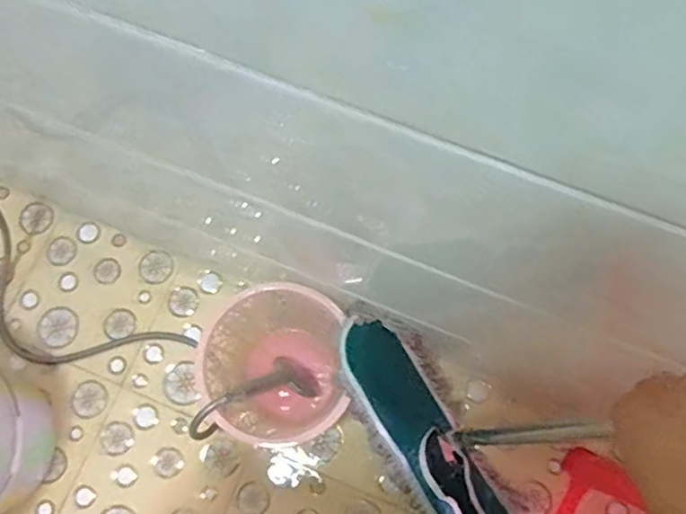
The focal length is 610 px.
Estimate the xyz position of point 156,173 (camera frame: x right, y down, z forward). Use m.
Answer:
(-0.392, -0.175, 1.290)

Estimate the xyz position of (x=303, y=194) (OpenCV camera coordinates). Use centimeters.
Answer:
(-8.4, -13.1, 128.8)

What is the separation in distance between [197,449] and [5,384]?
402 mm

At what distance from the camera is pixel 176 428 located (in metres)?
1.165

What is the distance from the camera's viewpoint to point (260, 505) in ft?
3.764

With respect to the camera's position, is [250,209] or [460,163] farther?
[250,209]

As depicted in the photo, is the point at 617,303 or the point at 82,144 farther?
the point at 82,144

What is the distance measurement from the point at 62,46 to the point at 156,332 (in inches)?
22.58

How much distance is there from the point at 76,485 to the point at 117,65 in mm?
814

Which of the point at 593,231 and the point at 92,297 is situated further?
the point at 92,297

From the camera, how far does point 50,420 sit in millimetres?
1184

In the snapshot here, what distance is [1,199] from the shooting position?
1.281 metres

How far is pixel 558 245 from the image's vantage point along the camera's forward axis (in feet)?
3.593

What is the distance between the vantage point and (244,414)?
1141 millimetres

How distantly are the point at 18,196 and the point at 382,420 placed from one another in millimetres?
877

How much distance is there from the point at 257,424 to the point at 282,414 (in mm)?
50

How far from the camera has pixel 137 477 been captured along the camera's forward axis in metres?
1.150

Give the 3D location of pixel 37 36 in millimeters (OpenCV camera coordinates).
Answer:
(-557, -402, 1117)

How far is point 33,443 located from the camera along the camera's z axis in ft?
3.821

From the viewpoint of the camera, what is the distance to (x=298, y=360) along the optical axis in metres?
1.167

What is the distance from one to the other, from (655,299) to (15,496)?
1.186 meters
